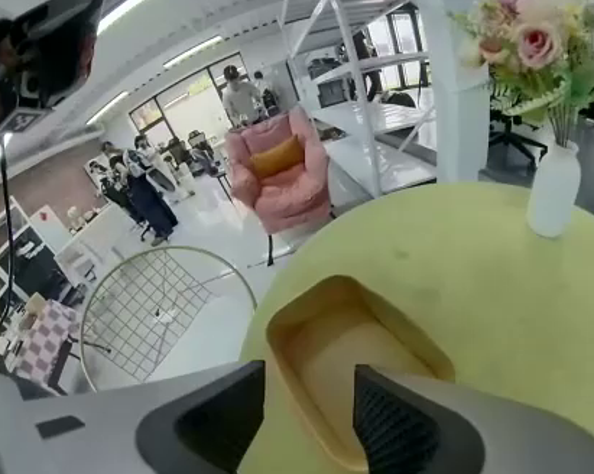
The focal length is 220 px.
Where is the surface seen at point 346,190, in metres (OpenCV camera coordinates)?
(0.483, -0.473, 2.123)

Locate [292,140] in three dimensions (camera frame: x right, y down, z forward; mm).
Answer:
(-36, -691, 1518)

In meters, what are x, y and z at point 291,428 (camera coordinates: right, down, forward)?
(-0.008, 0.179, 0.160)

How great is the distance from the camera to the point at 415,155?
1.87 m

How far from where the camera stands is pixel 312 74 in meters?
2.36

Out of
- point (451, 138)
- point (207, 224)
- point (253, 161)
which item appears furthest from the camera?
point (207, 224)

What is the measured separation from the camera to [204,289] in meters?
1.62

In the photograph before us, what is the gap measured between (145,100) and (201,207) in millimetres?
4280

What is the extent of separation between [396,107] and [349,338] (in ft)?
7.10

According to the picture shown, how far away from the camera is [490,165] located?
1.15m

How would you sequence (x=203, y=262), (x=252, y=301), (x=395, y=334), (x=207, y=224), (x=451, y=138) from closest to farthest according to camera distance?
1. (x=395, y=334)
2. (x=252, y=301)
3. (x=451, y=138)
4. (x=203, y=262)
5. (x=207, y=224)

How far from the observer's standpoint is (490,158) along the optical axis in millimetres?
1222

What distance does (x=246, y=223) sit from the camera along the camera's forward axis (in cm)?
225.7

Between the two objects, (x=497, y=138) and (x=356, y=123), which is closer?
(x=497, y=138)

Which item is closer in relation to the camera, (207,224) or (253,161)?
(253,161)

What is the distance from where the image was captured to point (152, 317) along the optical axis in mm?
1560

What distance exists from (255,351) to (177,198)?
15.388 ft

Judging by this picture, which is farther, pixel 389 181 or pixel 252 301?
pixel 389 181

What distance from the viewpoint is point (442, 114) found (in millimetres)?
1043

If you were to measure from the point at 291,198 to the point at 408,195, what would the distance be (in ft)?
3.30

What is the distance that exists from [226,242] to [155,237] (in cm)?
164.0

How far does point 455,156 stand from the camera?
108.5 cm

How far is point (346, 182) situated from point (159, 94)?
18.997 ft
